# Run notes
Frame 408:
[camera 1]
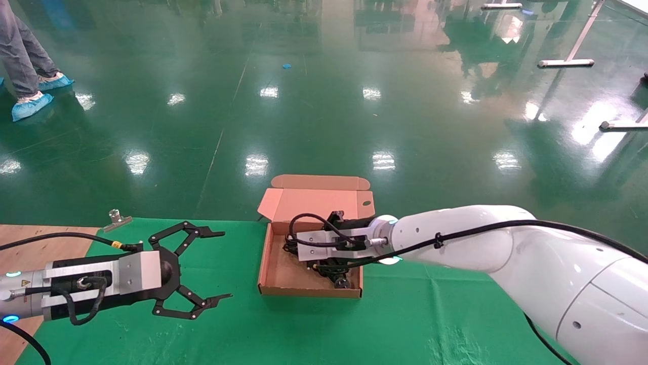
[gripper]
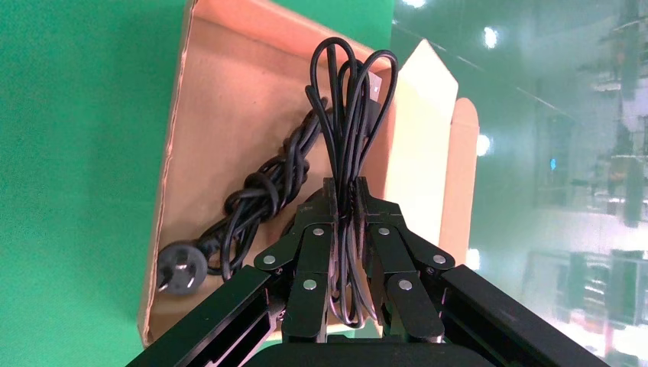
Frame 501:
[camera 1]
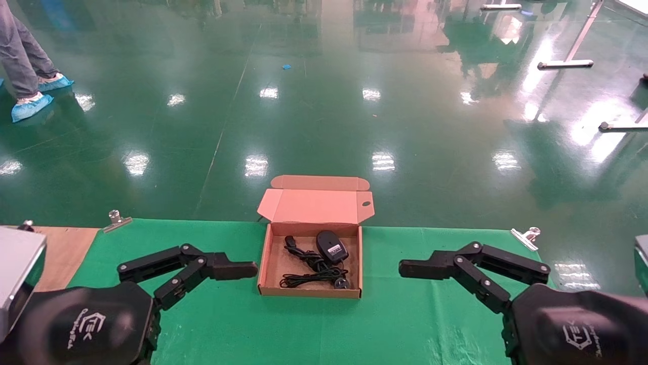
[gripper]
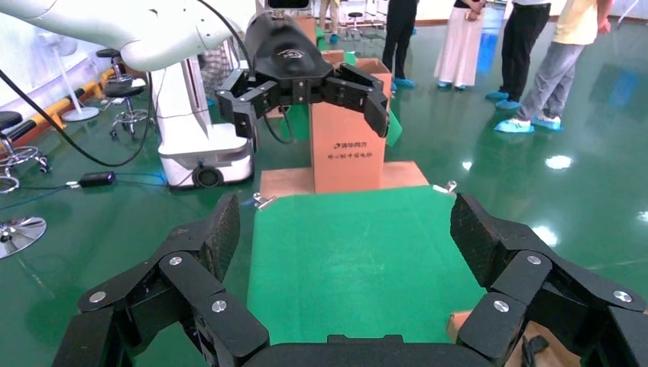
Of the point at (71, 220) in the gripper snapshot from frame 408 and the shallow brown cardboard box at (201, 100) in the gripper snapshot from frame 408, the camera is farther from the shallow brown cardboard box at (201, 100) in the gripper snapshot from frame 408.
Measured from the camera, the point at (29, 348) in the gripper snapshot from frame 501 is 1270mm away.
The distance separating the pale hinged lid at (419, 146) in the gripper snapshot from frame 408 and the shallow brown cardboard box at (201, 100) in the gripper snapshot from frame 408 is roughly 252mm.
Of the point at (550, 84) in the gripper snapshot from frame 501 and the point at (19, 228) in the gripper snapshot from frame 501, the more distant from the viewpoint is the point at (550, 84) in the gripper snapshot from frame 501.
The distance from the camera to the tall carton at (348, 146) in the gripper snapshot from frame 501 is 1633mm.
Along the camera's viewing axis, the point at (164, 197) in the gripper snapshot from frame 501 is 2093mm out.
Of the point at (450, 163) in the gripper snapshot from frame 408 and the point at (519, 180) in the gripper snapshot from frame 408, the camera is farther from the point at (519, 180) in the gripper snapshot from frame 408.
